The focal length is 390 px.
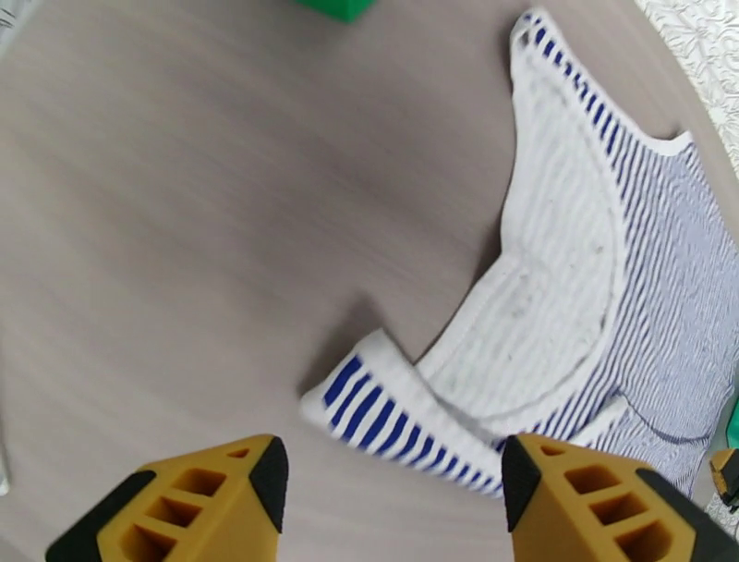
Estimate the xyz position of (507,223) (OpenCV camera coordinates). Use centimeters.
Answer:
(6.4, -2.7, 18.8)

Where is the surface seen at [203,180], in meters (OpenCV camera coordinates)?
(-0.069, -0.037, 0.136)

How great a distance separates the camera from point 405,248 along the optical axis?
0.551ft

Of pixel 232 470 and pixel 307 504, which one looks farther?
pixel 307 504

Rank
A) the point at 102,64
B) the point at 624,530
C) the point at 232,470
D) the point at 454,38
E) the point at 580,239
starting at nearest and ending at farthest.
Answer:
the point at 624,530, the point at 232,470, the point at 102,64, the point at 454,38, the point at 580,239

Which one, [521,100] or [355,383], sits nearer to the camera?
[355,383]

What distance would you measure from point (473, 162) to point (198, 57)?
5.43 inches

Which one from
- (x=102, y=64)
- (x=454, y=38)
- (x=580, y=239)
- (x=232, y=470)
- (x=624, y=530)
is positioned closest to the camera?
(x=624, y=530)

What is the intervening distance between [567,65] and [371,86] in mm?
146

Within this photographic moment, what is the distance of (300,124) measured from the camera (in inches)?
5.88

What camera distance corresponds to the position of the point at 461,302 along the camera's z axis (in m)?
0.179

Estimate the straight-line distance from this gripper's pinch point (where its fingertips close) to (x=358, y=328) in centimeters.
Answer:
7.7

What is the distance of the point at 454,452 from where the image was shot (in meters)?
0.178

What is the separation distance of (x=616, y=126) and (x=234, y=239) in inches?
10.30

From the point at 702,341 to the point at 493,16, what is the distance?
386mm

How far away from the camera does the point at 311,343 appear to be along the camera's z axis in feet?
0.505

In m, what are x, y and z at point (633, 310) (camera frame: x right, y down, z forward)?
(0.184, 0.024, 0.236)

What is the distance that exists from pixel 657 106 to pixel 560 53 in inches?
6.00

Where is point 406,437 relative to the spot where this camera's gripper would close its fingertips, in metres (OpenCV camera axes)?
(0.010, 0.025, 0.077)

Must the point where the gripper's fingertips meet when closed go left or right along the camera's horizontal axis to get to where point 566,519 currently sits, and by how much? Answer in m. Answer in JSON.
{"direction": "right", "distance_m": 0.031}

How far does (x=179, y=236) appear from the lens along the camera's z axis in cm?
13.4

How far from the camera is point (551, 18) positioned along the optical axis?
0.206 metres

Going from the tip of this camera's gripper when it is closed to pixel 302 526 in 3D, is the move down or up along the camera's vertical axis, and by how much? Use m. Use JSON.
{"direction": "down", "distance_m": 0.071}

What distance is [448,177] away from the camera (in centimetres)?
17.5

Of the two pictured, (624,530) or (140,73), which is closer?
(624,530)

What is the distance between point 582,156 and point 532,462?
0.202 meters

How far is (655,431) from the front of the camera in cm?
26.9
